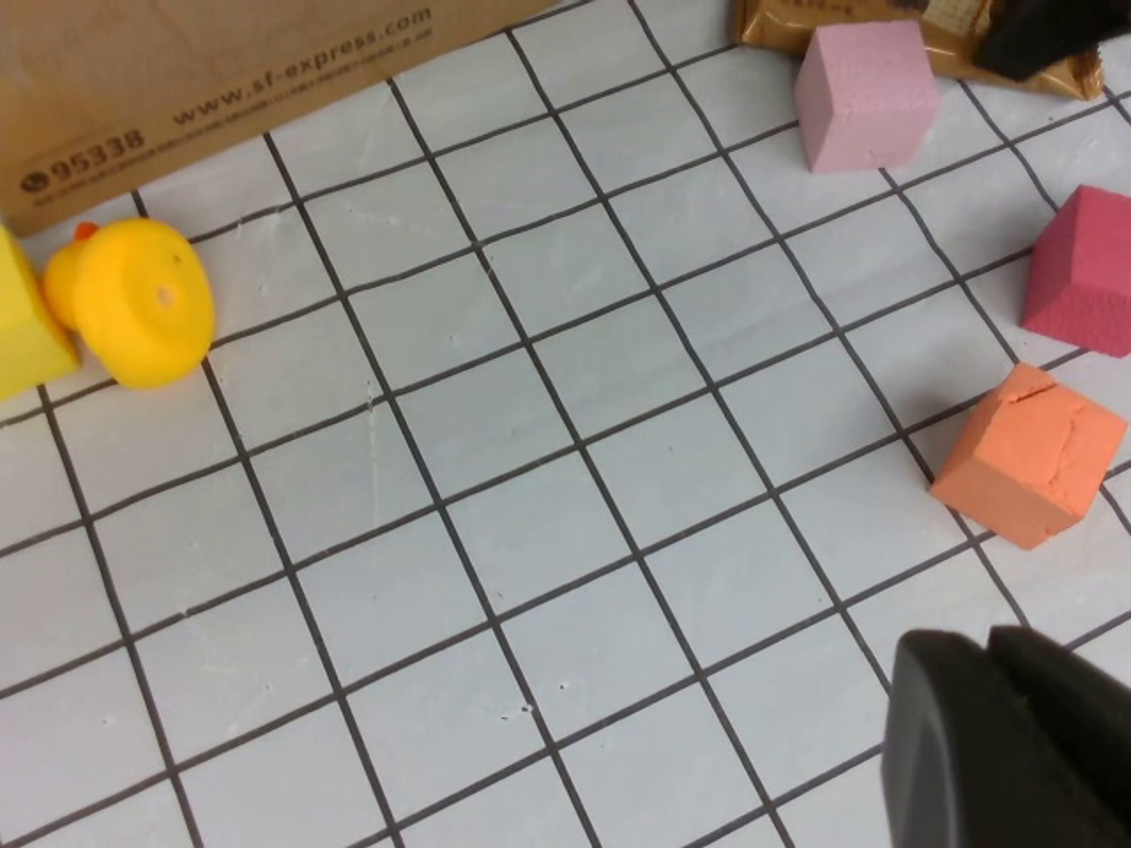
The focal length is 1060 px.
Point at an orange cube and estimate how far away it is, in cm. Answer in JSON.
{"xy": [1029, 456], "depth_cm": 30.5}
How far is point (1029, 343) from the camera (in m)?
0.360
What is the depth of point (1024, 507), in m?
0.312
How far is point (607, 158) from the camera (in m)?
0.380
